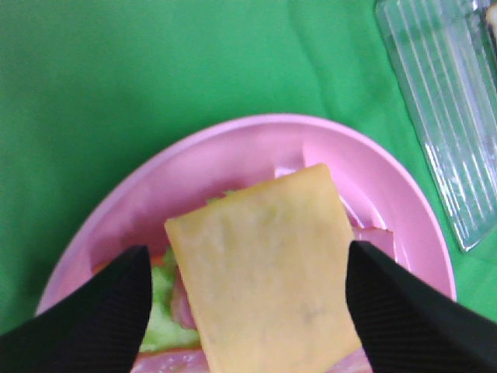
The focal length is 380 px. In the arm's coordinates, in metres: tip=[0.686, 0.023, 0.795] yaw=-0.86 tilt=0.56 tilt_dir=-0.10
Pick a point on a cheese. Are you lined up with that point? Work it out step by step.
Cheese: at (261, 254)
Where the gripper would land: (209, 249)
Offset right in the picture ≈ 0.022 m
Offset up in the picture ≈ -0.003 m
Picture right, in the arm's axes = (cos(yaw), sin(yaw)) = (cos(-0.86), sin(-0.86)) = (0.652, -0.758)
Picture up, in the arm's axes = (-sin(yaw), cos(yaw)) = (0.758, 0.652)
Move = offset right × picture right + offset up × picture up = 0.022 × (0.652, -0.758) + (-0.003) × (0.758, 0.652) = (0.012, -0.019) m
Target = tip + move = (0.686, 0.023) + (0.012, -0.019) = (0.698, 0.004) m
Length of the move = √(0.012² + (-0.019)²) = 0.022 m
Lined up (within 0.02 m)? 0.022 ≥ 0.02, so no
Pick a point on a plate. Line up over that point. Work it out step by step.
Plate: at (237, 153)
Where the gripper would land: (209, 249)
Offset right in the picture ≈ 0.018 m
Offset up in the picture ≈ 0.040 m
Picture right, in the arm's axes = (cos(yaw), sin(yaw)) = (cos(-0.86), sin(-0.86)) = (0.652, -0.758)
Picture up, in the arm's axes = (-sin(yaw), cos(yaw)) = (0.758, 0.652)
Move = offset right × picture right + offset up × picture up = 0.018 × (0.652, -0.758) + 0.040 × (0.758, 0.652) = (0.042, 0.012) m
Target = tip + move = (0.686, 0.023) + (0.042, 0.012) = (0.728, 0.035) m
Length of the move = √(0.042² + 0.012²) = 0.044 m
Lined up before moving (within 0.02 m)? 0.044 ≥ 0.02, so no
